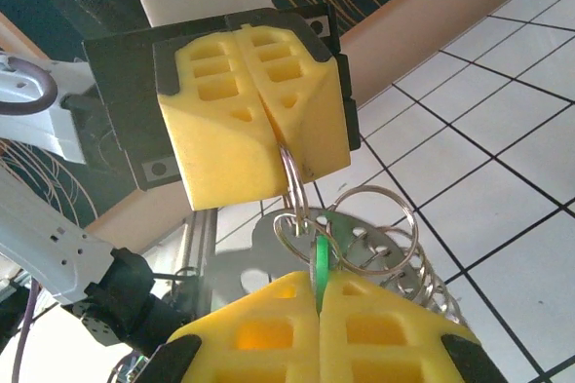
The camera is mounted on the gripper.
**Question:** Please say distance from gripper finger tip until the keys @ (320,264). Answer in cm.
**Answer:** My estimate: 1.2 centimetres.

